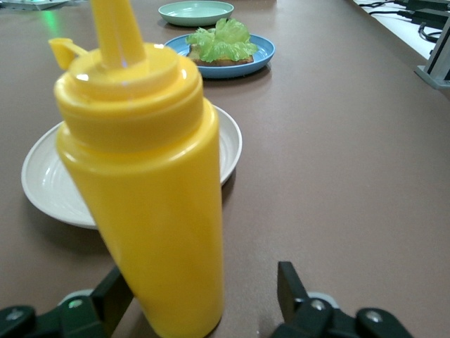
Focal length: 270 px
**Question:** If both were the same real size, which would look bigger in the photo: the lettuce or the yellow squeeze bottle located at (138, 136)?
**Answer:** The yellow squeeze bottle.

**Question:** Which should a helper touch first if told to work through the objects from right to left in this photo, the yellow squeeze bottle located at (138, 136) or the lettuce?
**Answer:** The lettuce.

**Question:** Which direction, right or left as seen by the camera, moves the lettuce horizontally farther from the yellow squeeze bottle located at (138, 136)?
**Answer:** Right.

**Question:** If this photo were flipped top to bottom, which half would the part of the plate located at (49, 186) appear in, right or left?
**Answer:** Left.

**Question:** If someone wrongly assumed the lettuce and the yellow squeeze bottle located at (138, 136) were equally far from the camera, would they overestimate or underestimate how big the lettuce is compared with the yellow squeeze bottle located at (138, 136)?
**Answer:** Underestimate.

